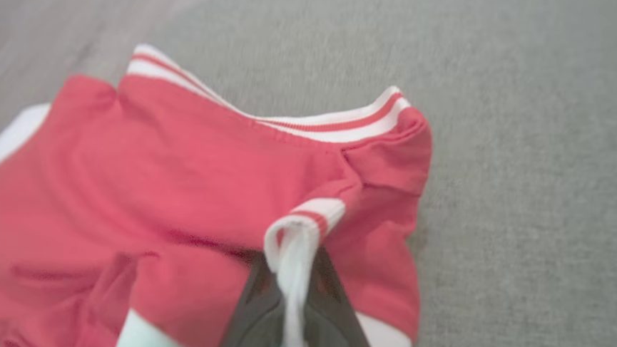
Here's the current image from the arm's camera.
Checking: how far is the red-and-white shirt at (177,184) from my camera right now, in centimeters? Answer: about 12.8 cm
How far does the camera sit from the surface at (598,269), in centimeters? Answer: about 12.0 cm
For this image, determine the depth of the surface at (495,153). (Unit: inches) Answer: about 5.9 in
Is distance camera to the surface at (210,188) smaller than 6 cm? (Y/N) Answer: N
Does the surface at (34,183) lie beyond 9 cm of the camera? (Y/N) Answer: Y
